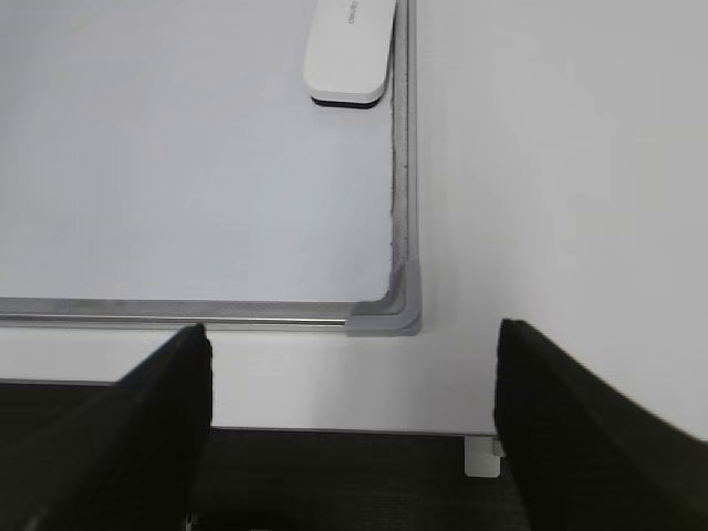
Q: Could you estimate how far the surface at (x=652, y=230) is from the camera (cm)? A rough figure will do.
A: ~37 cm
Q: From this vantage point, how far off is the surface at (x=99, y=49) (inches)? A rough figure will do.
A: ~18 in
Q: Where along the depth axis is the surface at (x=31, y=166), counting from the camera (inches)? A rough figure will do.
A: ~16 in
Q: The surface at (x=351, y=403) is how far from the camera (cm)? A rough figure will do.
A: ~33 cm
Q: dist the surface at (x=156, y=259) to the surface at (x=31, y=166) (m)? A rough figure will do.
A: ~0.13 m
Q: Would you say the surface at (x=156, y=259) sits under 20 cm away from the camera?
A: No
